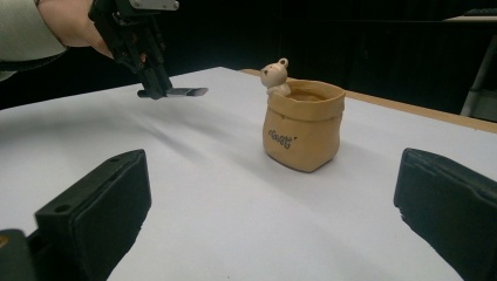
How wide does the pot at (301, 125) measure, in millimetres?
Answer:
about 76 mm
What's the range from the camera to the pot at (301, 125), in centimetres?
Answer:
about 24.1 cm
